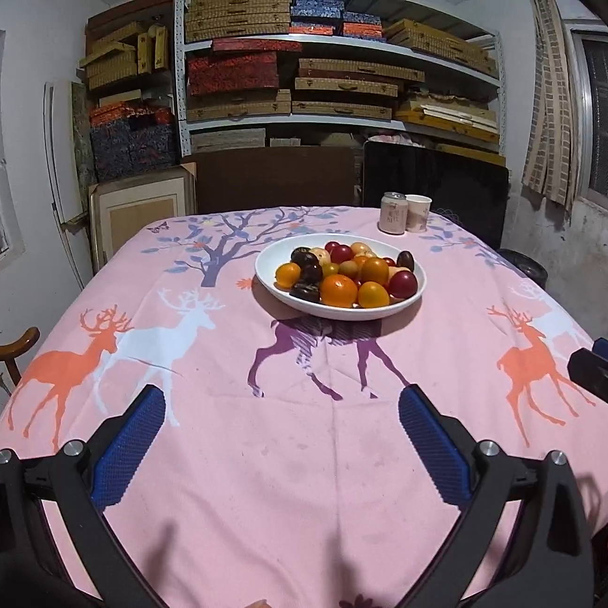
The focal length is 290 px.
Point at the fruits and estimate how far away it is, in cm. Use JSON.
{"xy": [343, 279], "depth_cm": 34.8}
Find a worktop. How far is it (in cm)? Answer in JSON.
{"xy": [285, 467], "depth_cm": 20.3}
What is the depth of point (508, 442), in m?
0.18
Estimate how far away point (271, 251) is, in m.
0.47
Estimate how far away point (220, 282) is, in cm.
44.4
